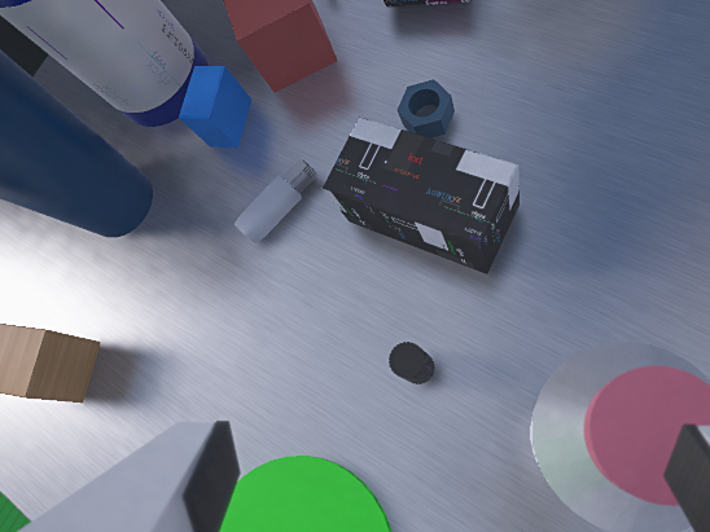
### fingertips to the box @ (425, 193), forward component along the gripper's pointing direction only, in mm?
151

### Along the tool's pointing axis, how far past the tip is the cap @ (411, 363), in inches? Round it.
4

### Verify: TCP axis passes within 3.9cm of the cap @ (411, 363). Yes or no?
No.

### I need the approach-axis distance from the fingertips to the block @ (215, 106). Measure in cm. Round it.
23

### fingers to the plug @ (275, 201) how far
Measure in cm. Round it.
21

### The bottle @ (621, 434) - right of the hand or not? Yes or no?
Yes.

